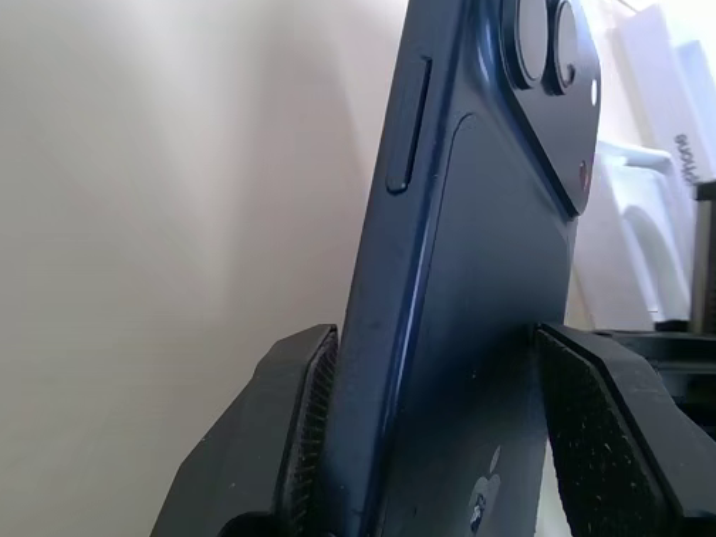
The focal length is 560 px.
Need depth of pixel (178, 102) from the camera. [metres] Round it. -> 0.12
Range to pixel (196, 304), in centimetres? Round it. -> 11
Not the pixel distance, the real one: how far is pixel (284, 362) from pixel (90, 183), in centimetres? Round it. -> 5
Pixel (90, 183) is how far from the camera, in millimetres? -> 104
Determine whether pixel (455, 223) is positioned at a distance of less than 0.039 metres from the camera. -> No
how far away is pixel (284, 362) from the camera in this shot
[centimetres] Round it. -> 8
